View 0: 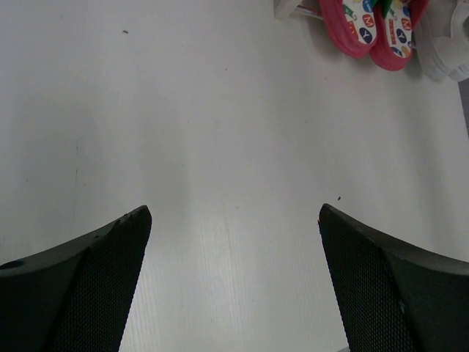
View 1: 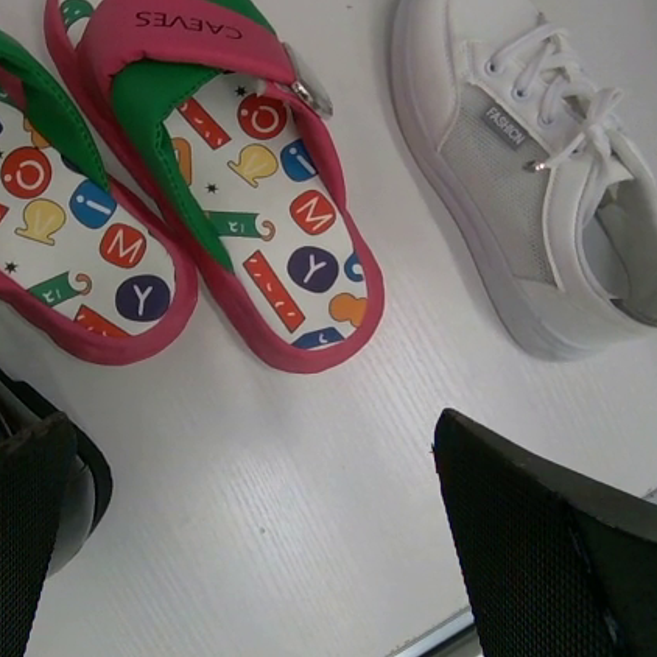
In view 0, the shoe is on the right.
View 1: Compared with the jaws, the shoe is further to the left in the image.
